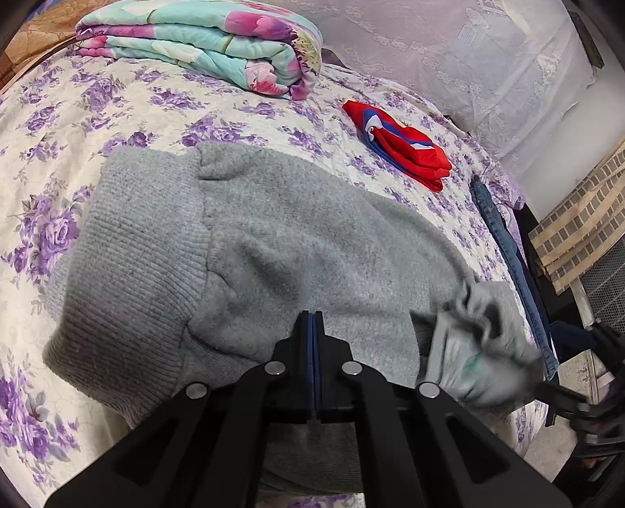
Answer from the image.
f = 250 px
Q: If you measured straight from the point at (325, 292) to the point at (394, 152) with a ruler, what would you get?
A: About 14.2 inches, straight-line.
Q: In this picture, how far from the camera is the point at (140, 170)?
A: 3.2 inches.
Q: Is the point at (150, 274) further back in the scene than the point at (384, 194)? Write 1 for yes and 0 for no.
A: 0
Q: how about the point at (325, 292), is it farther than 2 inches from the camera
Write 1 for yes and 0 for no.
A: 1
Q: What is the depth separation between the point at (365, 440) and the point at (394, 152), the farther of the two?
A: About 13.4 inches.
Q: Give the depth of the point at (149, 171) relative to the camera.
A: Depth: 3.3 inches.
